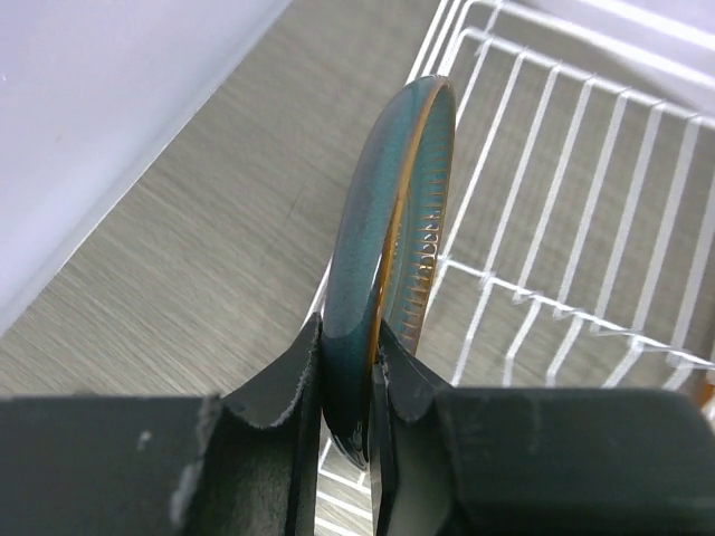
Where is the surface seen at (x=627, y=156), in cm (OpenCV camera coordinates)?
(22.6, -9.6, 36.5)

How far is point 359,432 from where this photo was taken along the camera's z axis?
0.359ft

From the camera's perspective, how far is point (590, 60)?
37.3 centimetres

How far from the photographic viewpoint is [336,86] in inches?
14.48

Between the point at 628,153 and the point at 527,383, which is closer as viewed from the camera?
the point at 527,383

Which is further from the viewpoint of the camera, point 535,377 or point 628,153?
point 628,153

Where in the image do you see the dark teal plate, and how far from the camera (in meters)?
(380, 213), 0.099 meters

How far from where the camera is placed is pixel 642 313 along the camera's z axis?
1.127 feet

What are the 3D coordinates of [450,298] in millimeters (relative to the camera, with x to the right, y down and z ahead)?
(72, 22, 341)

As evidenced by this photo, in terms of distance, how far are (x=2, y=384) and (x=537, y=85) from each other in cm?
48.4

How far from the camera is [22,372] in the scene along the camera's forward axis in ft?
1.051

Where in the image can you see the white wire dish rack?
[559,310]

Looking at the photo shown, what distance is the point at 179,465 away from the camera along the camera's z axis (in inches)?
1.23

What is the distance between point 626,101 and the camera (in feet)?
1.225

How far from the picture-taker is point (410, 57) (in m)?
0.374

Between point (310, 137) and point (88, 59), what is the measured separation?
0.158m

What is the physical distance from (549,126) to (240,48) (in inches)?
10.61

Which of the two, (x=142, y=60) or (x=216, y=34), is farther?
(x=216, y=34)

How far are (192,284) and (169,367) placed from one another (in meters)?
0.064
